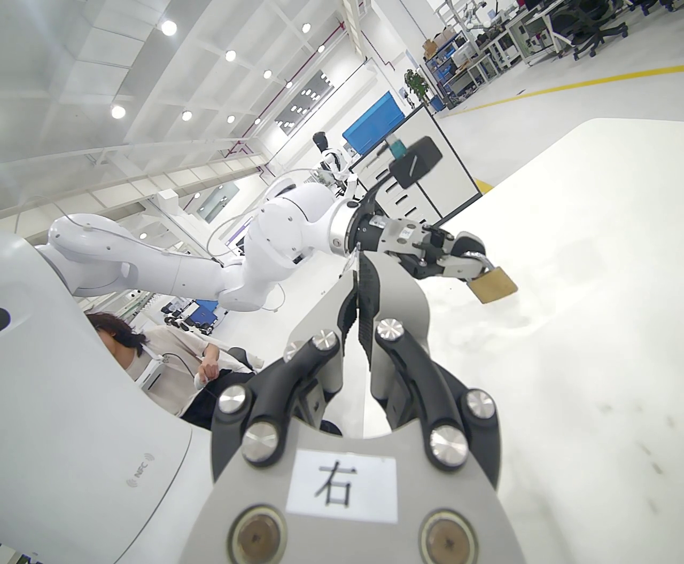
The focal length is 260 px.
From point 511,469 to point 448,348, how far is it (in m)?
0.16

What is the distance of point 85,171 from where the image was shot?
11.942ft

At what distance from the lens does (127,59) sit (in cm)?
284.7

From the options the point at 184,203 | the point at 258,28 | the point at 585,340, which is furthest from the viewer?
the point at 184,203

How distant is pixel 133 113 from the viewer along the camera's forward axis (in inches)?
142.13

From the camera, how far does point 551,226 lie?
0.37 metres

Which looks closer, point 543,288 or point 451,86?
point 543,288

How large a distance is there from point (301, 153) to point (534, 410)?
655.3 cm

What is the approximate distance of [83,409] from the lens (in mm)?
264

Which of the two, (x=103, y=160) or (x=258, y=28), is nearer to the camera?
(x=103, y=160)

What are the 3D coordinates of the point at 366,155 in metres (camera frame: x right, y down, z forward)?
(0.161, -0.897, 2.031)

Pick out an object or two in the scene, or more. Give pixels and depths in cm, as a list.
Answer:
- lock [492, 286]: 33.0 cm

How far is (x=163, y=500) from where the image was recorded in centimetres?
27.1

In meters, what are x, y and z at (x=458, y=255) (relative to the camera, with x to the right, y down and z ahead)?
(0.136, -0.015, 0.311)

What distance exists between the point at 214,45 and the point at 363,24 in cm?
371.3

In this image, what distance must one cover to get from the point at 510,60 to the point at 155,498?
7039 mm

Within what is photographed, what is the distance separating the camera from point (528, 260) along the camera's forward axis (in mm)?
354

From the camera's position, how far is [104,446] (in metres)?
0.26
